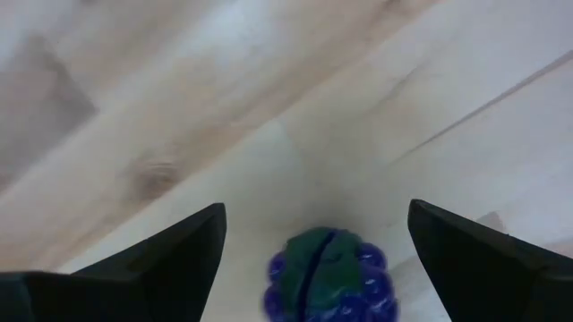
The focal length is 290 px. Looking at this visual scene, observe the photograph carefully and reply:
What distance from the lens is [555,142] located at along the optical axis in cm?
11.9

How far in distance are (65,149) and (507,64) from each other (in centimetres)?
18.7

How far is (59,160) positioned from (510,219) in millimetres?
203

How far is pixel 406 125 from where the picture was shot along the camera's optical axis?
0.391 feet

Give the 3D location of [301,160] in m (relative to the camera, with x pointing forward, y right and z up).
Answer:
(0.124, 0.005, 0.002)

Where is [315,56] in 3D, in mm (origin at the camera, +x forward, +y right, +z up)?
(114, 10, 42)

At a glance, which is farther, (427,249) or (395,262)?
(395,262)

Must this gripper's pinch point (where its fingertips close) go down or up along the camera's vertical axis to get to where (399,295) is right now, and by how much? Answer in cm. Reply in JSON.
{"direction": "down", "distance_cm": 4.4}

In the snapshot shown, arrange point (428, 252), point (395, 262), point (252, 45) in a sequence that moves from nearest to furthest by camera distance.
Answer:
point (428, 252) < point (252, 45) < point (395, 262)

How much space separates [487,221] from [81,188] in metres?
0.183

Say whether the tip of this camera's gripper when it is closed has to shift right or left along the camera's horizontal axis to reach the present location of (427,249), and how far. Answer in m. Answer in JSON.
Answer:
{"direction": "right", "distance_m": 0.035}

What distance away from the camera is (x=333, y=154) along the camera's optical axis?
0.404ft

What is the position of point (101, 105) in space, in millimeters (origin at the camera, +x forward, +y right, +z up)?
(121, -79, 25)

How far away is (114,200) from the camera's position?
13.2 centimetres

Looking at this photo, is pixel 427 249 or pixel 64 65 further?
pixel 64 65

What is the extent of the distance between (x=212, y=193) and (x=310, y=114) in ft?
0.181

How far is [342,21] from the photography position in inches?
4.36

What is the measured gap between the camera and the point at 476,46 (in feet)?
0.365

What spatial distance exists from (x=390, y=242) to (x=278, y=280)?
0.186ft

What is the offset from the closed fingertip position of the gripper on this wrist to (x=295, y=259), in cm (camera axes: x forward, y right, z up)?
(-0.4, -0.8, -1.6)

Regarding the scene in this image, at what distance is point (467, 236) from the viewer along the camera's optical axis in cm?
7.4

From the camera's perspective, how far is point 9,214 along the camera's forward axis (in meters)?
0.135

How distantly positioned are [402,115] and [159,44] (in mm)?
102

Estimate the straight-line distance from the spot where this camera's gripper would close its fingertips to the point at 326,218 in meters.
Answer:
0.023

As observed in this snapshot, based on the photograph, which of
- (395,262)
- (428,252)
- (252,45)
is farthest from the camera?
(395,262)

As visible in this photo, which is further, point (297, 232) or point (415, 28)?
point (297, 232)

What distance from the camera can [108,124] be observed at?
0.404 feet
